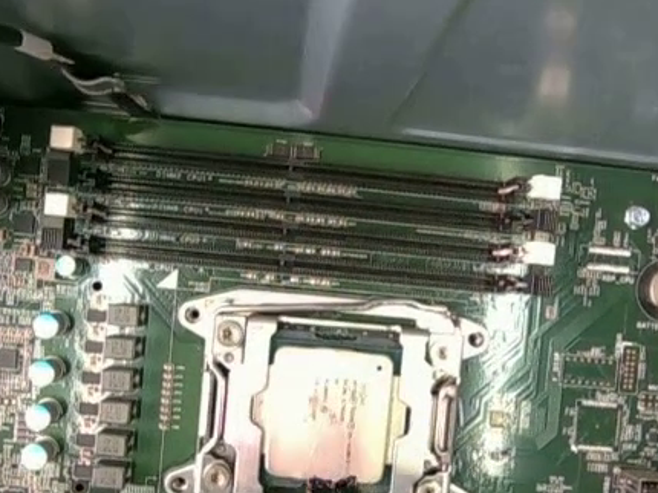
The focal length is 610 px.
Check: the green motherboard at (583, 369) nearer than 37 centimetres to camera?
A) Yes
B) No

A)

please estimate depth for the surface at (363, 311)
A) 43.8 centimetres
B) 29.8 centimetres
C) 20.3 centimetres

C)

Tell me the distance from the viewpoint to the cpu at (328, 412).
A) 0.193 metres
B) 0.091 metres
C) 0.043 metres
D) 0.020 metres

A)

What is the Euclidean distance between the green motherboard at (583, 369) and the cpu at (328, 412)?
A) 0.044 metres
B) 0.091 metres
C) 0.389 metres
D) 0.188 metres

B)

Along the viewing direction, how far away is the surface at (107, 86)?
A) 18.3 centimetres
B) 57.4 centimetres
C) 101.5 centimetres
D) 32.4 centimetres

A)

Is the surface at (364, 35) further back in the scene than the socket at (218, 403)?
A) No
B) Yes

A)

